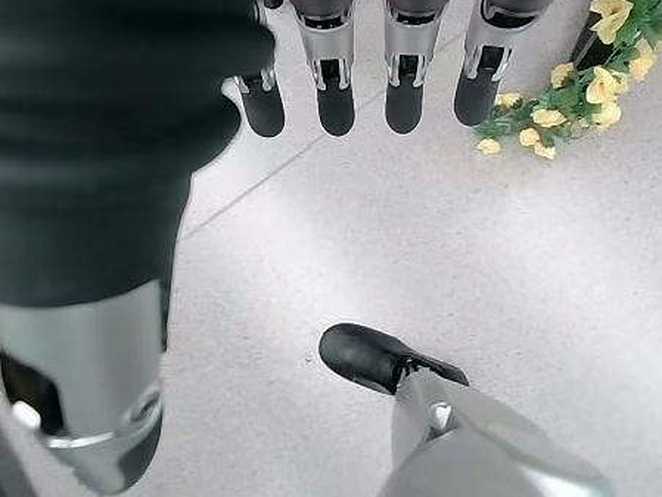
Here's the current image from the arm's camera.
Ranking pixel 497,55 and pixel 513,162 by depth, the farther comes out as pixel 513,162.
The depth of pixel 305,484 is 57.3 centimetres.
The straight-line distance between pixel 410,341 and pixel 497,55 is 48.6 centimetres.
From the lens, pixel 297,447 is about 58.2 centimetres away.
The distance of pixel 297,447 from pixel 305,484 is about 4.3 centimetres.
The picture puts pixel 516,285 at a depth of 58.4 centimetres.
The z-distance from the camera to pixel 478,357 is 57.4 centimetres.
